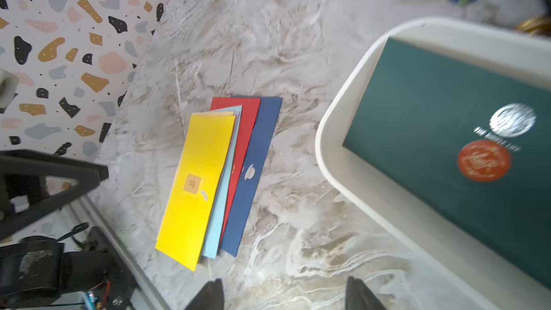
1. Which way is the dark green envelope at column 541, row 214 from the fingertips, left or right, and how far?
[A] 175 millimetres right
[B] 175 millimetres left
A
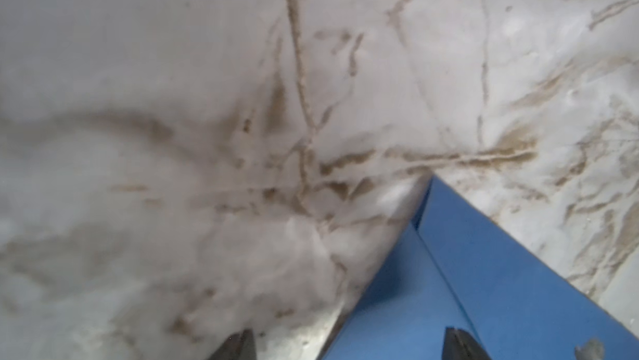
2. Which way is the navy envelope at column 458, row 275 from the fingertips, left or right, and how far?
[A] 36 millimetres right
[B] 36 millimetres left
A
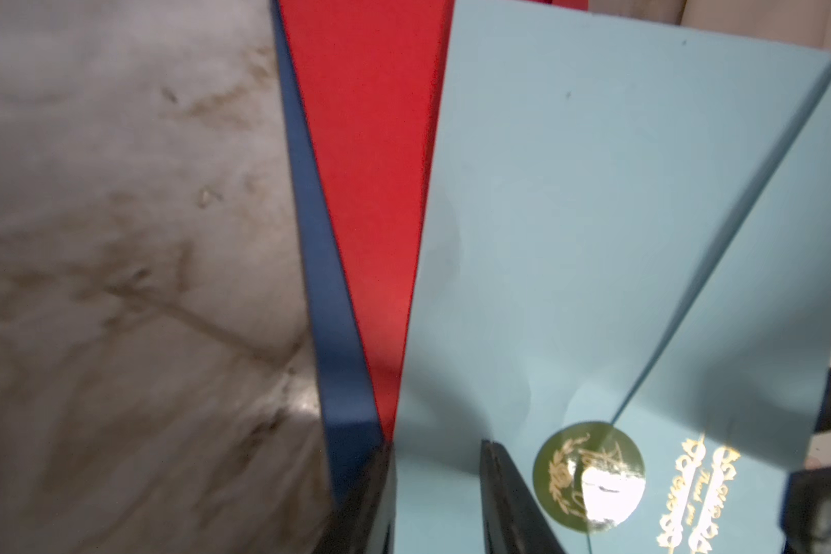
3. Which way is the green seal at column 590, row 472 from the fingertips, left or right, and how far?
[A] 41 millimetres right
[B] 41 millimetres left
A
